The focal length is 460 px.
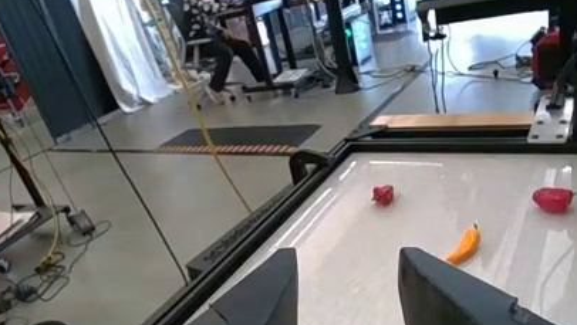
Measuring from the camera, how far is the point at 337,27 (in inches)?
156.19

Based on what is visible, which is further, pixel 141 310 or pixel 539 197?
pixel 141 310

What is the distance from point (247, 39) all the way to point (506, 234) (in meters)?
4.21

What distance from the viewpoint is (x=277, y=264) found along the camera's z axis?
0.304 feet

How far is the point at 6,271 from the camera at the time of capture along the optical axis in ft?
8.55

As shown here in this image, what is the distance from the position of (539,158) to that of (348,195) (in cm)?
27.7

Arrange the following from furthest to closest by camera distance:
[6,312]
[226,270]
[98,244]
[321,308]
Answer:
1. [98,244]
2. [6,312]
3. [226,270]
4. [321,308]

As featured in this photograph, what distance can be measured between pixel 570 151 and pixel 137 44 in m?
4.94

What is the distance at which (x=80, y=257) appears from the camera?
2.60 meters

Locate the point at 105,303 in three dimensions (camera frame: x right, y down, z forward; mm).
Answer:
(-843, 650, 2110)

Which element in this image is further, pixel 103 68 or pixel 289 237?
pixel 103 68

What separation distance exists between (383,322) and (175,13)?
485.9 centimetres

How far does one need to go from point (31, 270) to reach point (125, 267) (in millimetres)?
655

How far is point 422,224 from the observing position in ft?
1.85

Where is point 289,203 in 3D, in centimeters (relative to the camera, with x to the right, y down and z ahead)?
(0.1, 6.2, 69.1)

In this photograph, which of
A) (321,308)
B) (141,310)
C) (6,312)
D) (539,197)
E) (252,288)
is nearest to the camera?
(252,288)

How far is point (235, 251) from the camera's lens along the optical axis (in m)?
0.60

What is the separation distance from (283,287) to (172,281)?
219.1cm

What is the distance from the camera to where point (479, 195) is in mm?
596

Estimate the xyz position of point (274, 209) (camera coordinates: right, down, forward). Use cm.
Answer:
(-2.0, 7.0, 68.5)

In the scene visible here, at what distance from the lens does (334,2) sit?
3900mm

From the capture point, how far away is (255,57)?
4.50 metres

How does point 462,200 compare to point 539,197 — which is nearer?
point 539,197
